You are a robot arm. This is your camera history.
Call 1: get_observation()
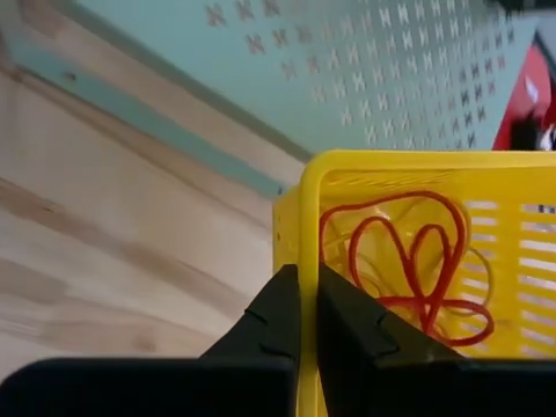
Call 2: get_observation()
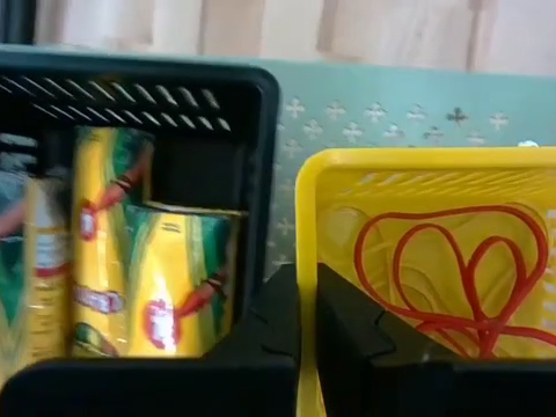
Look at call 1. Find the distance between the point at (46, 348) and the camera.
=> 24.6 cm
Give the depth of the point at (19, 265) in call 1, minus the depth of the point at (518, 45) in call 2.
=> -5.6 cm
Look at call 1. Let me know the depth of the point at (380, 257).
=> 15.4 cm
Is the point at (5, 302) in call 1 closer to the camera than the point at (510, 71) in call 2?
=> yep
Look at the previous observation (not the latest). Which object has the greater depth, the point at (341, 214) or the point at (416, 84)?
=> the point at (416, 84)
